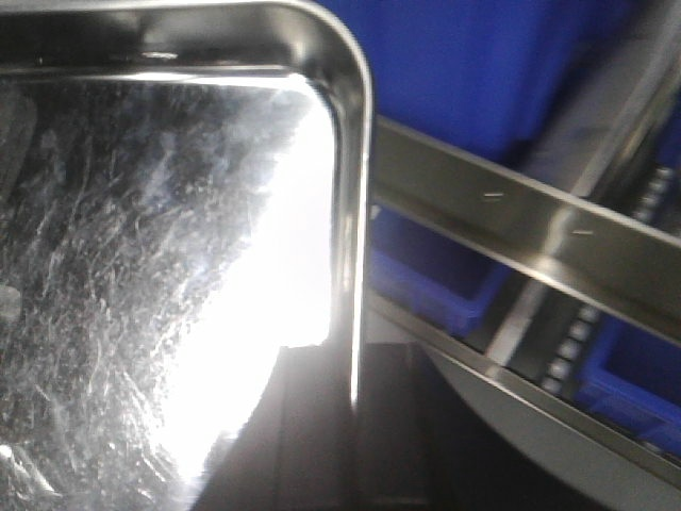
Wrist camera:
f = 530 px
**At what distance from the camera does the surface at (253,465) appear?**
The camera is 8.0cm from the surface at (253,465).

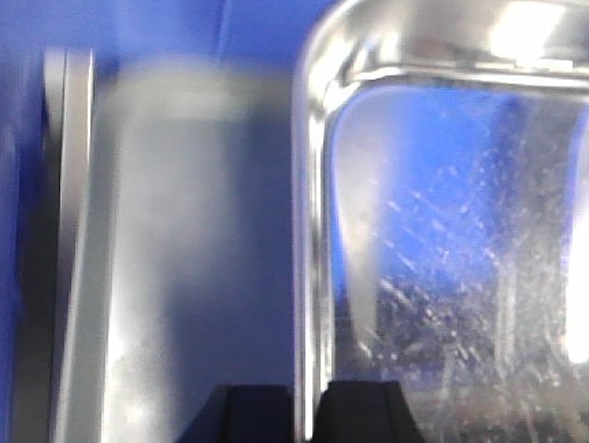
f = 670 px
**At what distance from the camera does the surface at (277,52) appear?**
The camera is 25.5cm from the surface at (277,52).

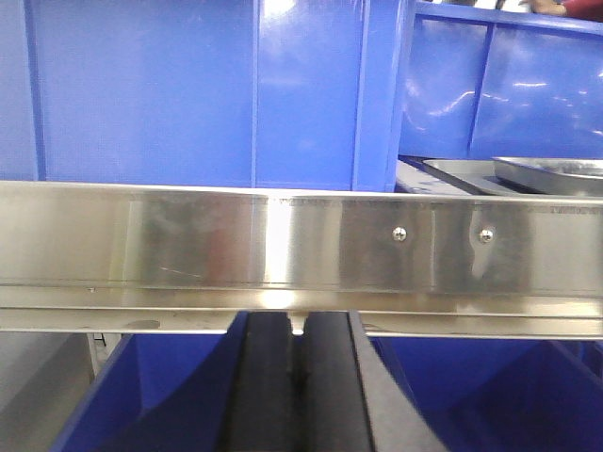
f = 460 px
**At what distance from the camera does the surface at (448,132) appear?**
The camera is 60.4cm from the surface at (448,132).

